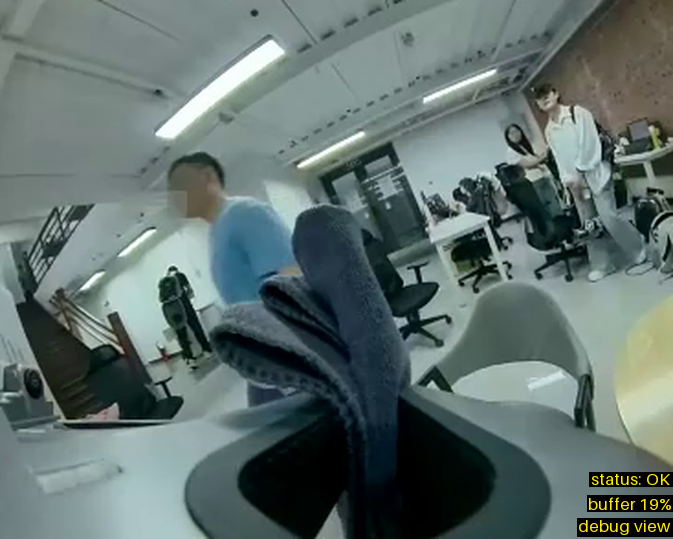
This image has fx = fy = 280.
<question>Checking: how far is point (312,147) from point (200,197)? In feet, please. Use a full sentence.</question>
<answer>In the real scene, point (312,147) and point (200,197) are separated by 12.1ft, point to point.</answer>
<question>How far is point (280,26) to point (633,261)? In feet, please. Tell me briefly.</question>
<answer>The Euclidean distance from point (280,26) to point (633,261) measures 11.1ft.</answer>
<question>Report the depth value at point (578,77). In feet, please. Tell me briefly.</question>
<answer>The estimated depth of point (578,77) from the camera is 7.9ft.</answer>
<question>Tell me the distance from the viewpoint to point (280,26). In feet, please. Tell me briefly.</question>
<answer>The camera depth at point (280,26) is 5.6ft.</answer>
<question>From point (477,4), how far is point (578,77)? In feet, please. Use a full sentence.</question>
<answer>In the real scene, point (477,4) and point (578,77) are separated by 6.4ft, point to point.</answer>
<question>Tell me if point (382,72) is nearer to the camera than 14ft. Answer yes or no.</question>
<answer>yes</answer>
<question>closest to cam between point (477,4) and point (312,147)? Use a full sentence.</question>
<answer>Between point (477,4) and point (312,147), the one more in the foreground is point (477,4).</answer>
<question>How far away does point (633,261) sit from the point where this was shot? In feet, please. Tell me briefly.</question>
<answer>Along the camera's viewing axis, point (633,261) is 4.8ft out.</answer>
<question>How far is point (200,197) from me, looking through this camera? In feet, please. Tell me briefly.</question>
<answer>The distance from the camera to point (200,197) is 3.0ft.</answer>
